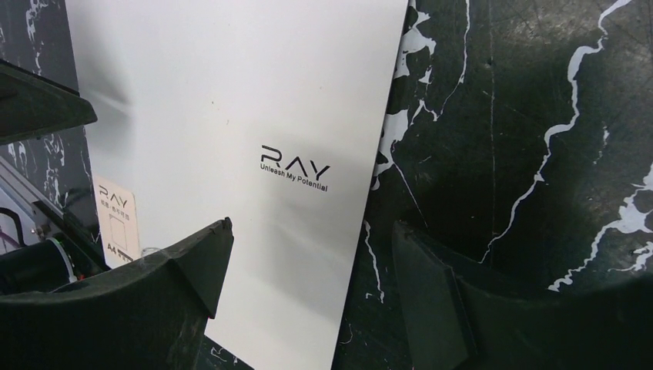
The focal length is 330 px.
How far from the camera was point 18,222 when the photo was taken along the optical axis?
0.43m

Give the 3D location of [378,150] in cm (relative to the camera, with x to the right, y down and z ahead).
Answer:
(2.3, -1.7, 14.7)

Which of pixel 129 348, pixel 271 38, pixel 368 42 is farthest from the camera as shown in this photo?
pixel 271 38

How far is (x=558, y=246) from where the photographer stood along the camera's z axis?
12.0 cm

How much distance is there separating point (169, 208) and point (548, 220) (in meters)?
0.22

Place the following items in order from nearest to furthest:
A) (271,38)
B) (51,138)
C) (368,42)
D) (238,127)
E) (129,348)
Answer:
1. (129,348)
2. (368,42)
3. (271,38)
4. (238,127)
5. (51,138)

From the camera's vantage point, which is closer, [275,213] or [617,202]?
[617,202]

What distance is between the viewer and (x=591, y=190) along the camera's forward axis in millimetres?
110

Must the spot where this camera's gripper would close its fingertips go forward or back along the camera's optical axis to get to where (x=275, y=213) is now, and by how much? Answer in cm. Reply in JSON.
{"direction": "forward", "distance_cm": 3.4}

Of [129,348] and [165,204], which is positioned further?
[165,204]

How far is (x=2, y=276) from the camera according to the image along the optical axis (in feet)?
1.15

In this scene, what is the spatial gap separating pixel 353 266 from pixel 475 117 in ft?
0.31

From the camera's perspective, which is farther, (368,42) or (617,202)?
(368,42)

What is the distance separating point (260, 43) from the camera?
0.16 m

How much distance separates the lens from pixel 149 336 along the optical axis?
0.08 meters

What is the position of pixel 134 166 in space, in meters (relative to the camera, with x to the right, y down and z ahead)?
(-0.137, -0.015, 0.236)

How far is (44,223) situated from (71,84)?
24.3 centimetres

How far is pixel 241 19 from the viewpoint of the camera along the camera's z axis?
162mm

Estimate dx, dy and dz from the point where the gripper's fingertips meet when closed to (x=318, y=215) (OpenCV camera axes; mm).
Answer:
(3, -4, 20)

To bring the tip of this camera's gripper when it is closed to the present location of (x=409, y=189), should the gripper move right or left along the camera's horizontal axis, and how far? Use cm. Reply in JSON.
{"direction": "right", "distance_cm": 4.4}

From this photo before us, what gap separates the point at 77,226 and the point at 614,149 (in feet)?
1.58

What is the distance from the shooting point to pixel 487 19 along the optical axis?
4.43 inches

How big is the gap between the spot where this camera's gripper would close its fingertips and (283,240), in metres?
0.04

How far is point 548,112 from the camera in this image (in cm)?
11.1

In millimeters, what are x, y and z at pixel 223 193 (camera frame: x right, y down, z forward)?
(-62, 3, 199)

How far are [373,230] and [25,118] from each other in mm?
195
